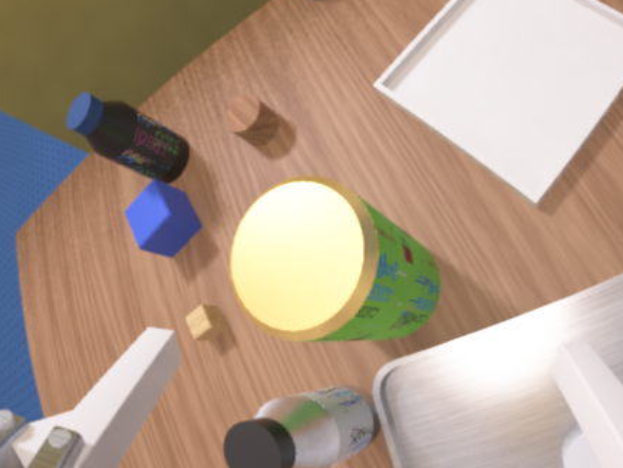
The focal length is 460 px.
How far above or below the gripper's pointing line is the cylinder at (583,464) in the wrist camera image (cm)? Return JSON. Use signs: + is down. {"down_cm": 11.2}
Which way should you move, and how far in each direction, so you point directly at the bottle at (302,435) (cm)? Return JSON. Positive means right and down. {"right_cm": -3.0, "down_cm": 8.4}
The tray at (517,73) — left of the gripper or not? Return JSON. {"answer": false}
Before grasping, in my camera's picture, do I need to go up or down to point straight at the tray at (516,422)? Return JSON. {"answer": "down"}
